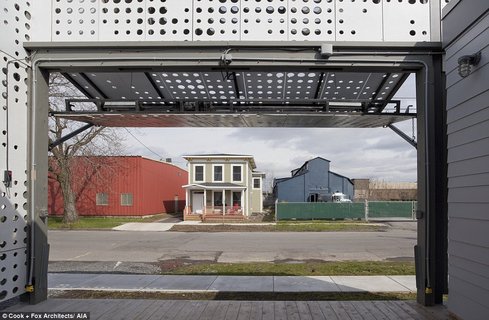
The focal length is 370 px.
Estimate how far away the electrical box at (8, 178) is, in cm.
501.2
